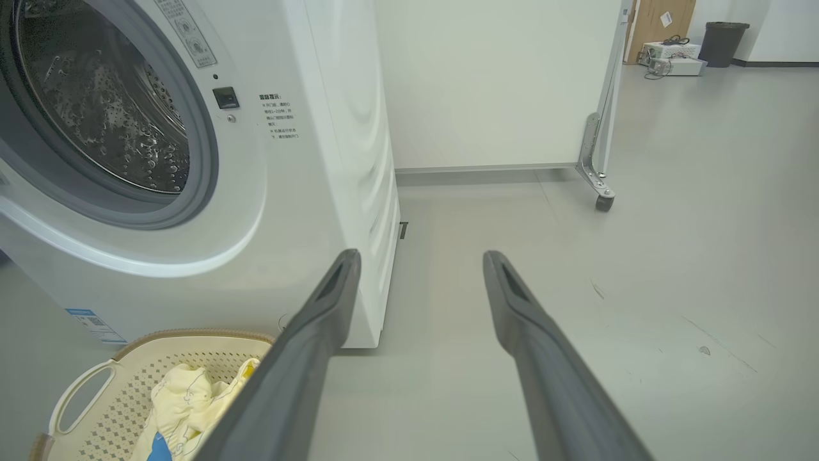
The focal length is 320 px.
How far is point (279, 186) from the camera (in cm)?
37.6
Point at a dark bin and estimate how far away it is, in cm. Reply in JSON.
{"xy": [723, 32], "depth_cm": 201.7}
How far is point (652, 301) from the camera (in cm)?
65.4
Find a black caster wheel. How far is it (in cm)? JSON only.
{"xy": [604, 200], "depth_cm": 90.0}
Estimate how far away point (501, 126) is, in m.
0.941
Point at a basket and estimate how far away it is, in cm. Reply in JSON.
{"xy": [100, 436], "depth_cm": 42.3}
